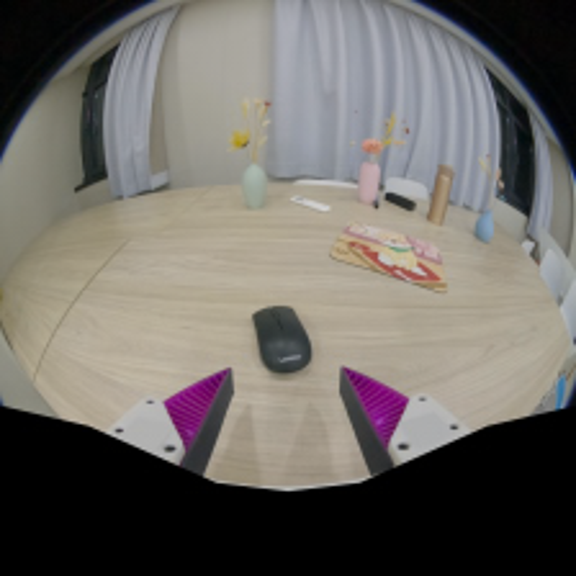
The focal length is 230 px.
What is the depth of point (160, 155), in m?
1.026
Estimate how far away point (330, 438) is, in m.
0.187
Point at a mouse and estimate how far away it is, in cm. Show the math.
Pixel: (284, 340)
Endpoints: (261, 344), (306, 334)
Size in pixels = sqrt((306 - 261)**2 + (344 - 334)**2) = 46 px
True size ~ 5.3 cm
Depth = focal length * true size / size in pixels = 230 * 5.3 / 46 = 26.5 cm
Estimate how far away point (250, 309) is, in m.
0.327
